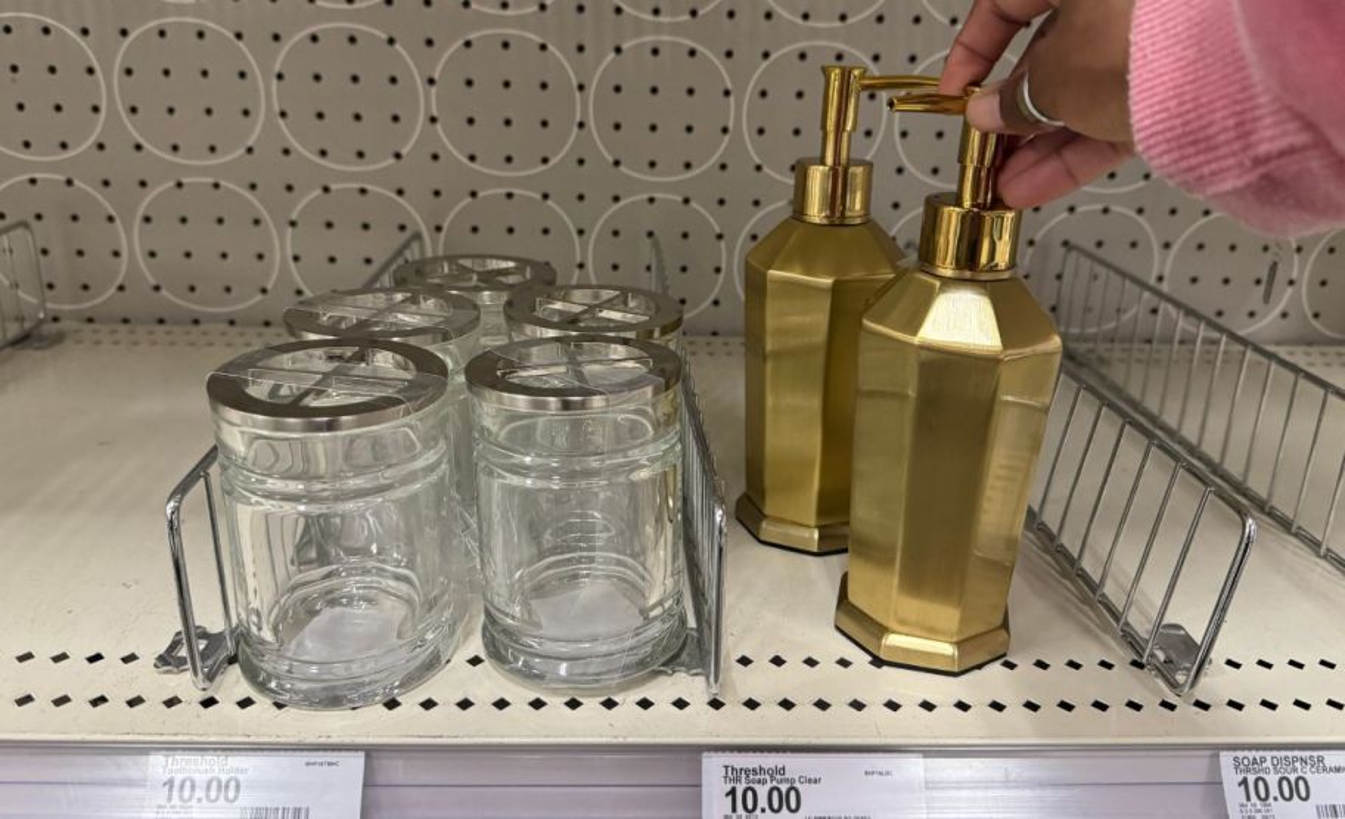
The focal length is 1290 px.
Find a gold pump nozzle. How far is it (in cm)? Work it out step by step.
Pixel: (966, 208)
Opposite edges: (946, 95), (981, 279)
Size in the image = √((981 - 946)² + (279 - 95)²) = 187 px
Physical size ≈ 6.1 cm
Depth = focal length · physical size / size in the image = 1290 · 6.1 / 187 = 42.1 cm
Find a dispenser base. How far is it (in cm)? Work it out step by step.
Pixel: (918, 645)
Opposite edges: (836, 624), (1003, 655)
Size in the image = √((1003 - 836)² + (655 - 624)²) = 170 px
Physical size ≈ 6.1 cm
Depth = focal length · physical size / size in the image = 1290 · 6.1 / 170 = 46.3 cm
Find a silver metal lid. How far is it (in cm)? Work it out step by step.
Pixel: (326, 387)
Opposite edges: (208, 393), (447, 378)
Size in the image = √((447 - 208)² + (393 - 378)²) = 239 px
Physical size ≈ 7.9 cm
Depth = focal length · physical size / size in the image = 1290 · 7.9 / 239 = 42.6 cm
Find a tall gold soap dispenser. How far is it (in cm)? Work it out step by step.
Pixel: (947, 430)
Opposite edges: (925, 669), (960, 98)
Size in the image = √((960 - 925)² + (669 - 98)²) = 572 px
Physical size ≈ 19.1 cm
Depth = focal length · physical size / size in the image = 1290 · 19.1 / 572 = 43.1 cm
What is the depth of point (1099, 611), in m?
0.499
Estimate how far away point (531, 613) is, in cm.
46.3
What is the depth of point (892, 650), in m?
0.462
